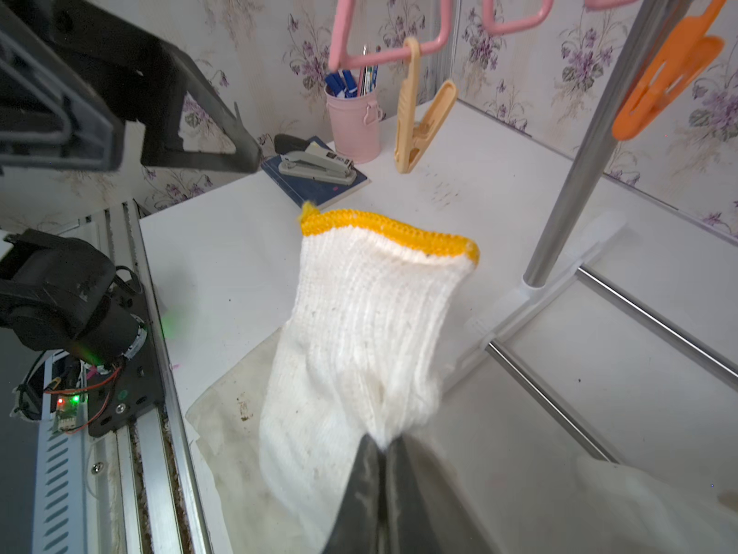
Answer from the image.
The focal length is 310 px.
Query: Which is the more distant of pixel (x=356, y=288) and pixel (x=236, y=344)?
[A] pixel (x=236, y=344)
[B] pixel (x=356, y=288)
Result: [A]
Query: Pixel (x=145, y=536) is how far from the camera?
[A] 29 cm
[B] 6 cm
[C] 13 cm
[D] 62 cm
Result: [A]
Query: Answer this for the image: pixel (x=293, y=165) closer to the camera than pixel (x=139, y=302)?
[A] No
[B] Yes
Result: [A]
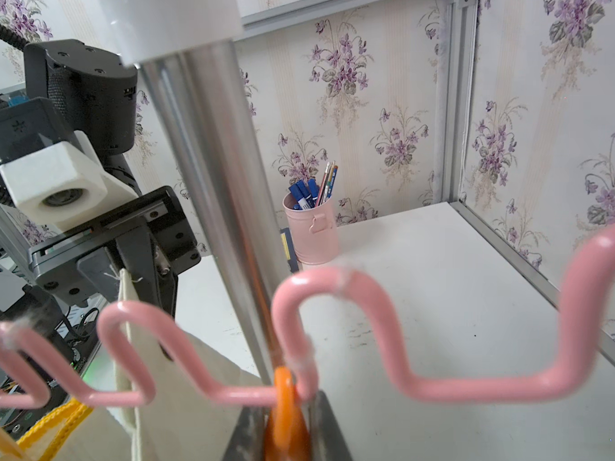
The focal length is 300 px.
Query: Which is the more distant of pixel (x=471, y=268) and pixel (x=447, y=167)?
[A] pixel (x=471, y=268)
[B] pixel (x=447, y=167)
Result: [B]
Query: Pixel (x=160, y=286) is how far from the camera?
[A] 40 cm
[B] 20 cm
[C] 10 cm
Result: [B]
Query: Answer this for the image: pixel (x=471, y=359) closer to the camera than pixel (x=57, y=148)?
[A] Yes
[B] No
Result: [B]
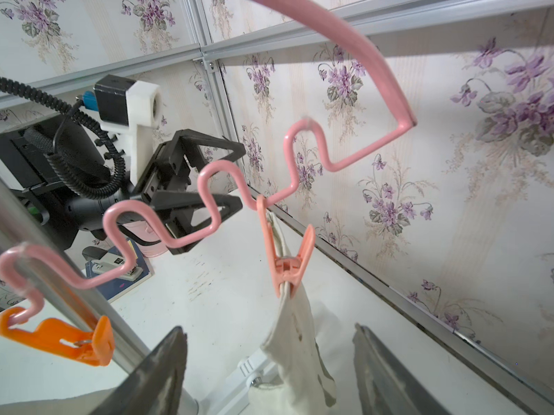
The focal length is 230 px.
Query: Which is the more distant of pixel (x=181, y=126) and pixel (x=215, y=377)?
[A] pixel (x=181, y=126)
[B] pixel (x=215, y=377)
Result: [A]
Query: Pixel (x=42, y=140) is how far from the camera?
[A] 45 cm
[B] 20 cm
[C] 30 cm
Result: [B]
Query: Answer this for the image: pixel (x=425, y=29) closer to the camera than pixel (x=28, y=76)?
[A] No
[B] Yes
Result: [B]
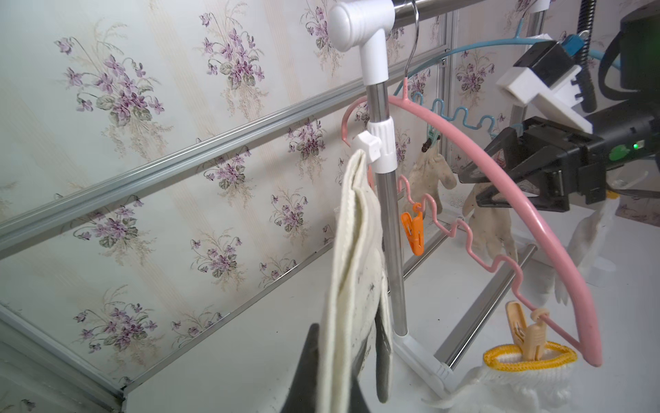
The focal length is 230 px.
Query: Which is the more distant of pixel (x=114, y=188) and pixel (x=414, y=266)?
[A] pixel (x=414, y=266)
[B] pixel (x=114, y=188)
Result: [A]
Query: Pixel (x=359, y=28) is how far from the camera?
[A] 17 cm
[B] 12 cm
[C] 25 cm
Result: [A]
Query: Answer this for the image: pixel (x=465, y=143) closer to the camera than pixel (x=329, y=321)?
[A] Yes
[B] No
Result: [B]
